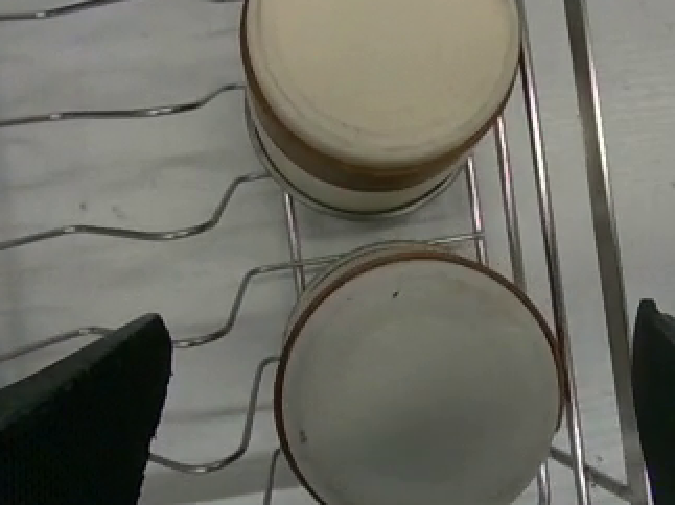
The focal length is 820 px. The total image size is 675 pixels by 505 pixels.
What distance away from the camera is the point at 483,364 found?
7.31 inches

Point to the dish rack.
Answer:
(609,261)

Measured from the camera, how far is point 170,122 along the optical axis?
30.1 cm

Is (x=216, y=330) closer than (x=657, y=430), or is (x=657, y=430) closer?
(x=657, y=430)

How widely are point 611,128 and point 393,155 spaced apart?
0.141m

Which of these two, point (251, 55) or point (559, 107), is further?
point (559, 107)

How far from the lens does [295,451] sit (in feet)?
0.615

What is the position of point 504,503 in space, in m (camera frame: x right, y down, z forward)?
(0.039, 0.058, 0.186)

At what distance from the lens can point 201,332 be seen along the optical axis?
0.300 meters

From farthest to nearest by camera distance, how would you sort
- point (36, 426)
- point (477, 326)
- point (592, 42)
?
point (592, 42) → point (477, 326) → point (36, 426)

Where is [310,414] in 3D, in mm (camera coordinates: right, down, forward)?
(-6, 36, 186)

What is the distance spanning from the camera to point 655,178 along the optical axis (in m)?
0.294

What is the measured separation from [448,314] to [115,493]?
0.268 ft

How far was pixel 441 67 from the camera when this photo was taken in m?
0.190

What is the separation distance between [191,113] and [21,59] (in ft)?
0.203

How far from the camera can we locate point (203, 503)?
11.77 inches

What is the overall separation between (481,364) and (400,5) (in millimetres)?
86

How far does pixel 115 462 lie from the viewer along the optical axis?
0.138 metres
